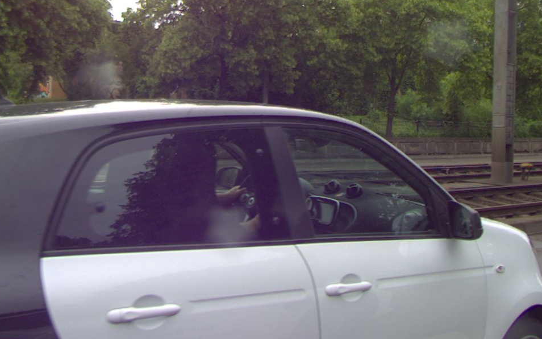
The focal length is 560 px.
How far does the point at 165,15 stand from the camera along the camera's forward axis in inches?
922

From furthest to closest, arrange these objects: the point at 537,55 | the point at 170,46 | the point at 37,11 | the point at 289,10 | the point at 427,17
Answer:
1. the point at 537,55
2. the point at 427,17
3. the point at 289,10
4. the point at 170,46
5. the point at 37,11

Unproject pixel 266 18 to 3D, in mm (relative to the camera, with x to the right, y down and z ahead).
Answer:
(-198, -5803, 22272)

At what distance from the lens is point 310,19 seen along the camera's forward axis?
917 inches

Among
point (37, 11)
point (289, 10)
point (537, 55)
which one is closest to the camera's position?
point (37, 11)

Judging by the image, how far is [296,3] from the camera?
76.8 feet

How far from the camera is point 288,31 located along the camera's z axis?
89.5ft

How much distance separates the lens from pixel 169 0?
22358 millimetres

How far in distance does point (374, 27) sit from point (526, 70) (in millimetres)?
11745

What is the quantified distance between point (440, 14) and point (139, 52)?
46.5 feet

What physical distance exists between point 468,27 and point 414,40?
12.5 ft

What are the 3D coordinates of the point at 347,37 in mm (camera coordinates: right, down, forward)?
(3603, -6117, 27280)

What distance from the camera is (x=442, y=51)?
2649 centimetres

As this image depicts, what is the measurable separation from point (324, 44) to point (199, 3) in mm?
7038

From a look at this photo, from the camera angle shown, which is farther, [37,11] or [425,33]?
[425,33]

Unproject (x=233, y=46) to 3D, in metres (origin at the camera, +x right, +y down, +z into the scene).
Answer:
(-1.53, -4.74, 22.37)

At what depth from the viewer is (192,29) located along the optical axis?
21.4 m

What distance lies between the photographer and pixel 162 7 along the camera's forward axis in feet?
75.3

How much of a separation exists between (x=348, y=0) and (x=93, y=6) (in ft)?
34.1

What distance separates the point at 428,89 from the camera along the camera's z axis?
3149 cm

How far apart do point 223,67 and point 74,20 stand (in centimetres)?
730

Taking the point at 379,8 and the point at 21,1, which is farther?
the point at 379,8
